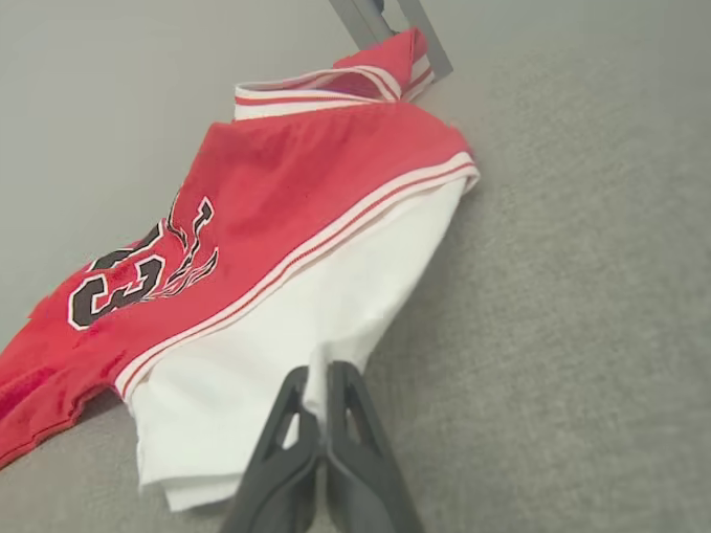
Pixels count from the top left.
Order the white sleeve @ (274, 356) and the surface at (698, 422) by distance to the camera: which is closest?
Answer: The surface at (698, 422)
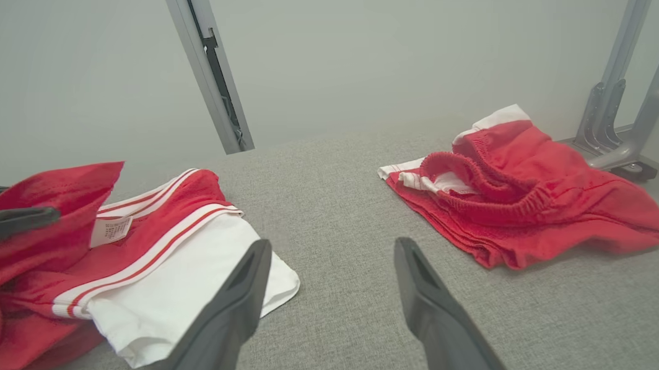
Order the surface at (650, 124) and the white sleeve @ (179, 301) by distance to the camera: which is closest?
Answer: The white sleeve @ (179, 301)
